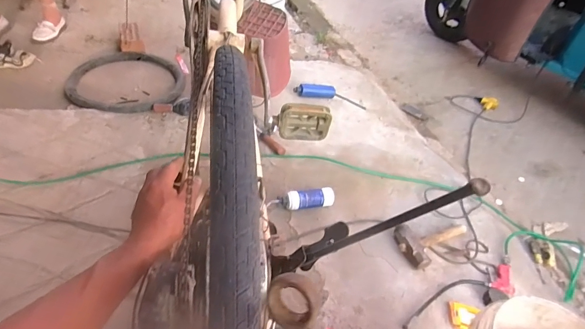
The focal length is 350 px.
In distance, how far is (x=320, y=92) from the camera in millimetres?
1742

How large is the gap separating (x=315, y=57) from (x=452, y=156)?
43.11 inches

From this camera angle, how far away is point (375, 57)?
7.742 ft

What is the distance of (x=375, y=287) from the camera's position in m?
1.01

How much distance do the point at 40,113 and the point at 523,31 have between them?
2236 millimetres

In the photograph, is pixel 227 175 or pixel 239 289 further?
pixel 227 175

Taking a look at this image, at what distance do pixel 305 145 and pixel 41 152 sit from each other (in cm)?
94.3

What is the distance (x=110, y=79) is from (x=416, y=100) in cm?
161.0

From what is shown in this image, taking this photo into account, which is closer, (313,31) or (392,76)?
(392,76)

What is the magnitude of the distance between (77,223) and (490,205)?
61.36 inches

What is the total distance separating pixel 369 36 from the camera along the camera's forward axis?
252.0 centimetres

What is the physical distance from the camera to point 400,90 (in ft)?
6.85

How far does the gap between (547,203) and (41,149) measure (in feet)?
6.56

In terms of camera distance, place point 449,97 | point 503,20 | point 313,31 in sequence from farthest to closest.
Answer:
point 313,31
point 449,97
point 503,20

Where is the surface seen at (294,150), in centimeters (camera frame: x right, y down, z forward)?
(0.7, -6.1, 146.9)

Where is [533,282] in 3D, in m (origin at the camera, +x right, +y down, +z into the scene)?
(0.812, 0.396, 1.178)

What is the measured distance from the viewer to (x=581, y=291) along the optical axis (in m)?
1.22

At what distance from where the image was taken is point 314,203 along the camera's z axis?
1.16 m

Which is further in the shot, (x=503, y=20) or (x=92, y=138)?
(x=503, y=20)

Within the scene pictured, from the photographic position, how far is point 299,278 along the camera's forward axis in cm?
15.9

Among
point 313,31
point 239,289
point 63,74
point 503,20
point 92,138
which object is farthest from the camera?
point 313,31

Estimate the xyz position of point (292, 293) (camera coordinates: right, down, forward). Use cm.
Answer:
(0.1, 35.4, 95.8)

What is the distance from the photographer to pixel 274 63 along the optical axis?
1347 millimetres
